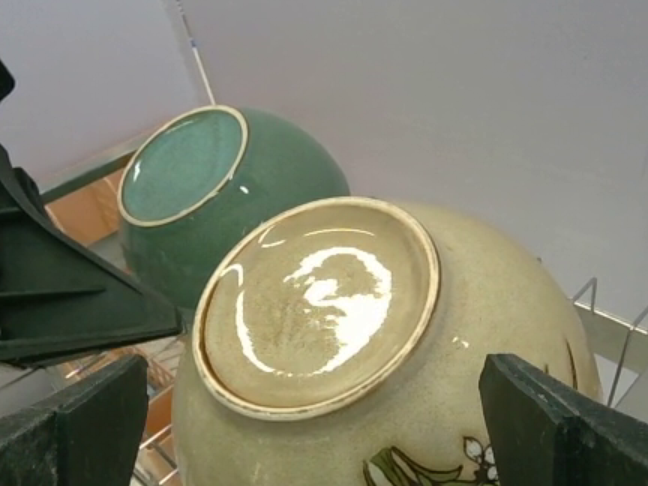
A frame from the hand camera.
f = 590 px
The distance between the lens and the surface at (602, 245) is 529 mm.
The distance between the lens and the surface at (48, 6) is 742 mm.
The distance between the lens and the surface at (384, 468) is 167 mm.
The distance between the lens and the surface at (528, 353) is 181 mm.
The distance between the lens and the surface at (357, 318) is 193 mm.
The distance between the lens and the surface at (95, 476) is 112 mm.
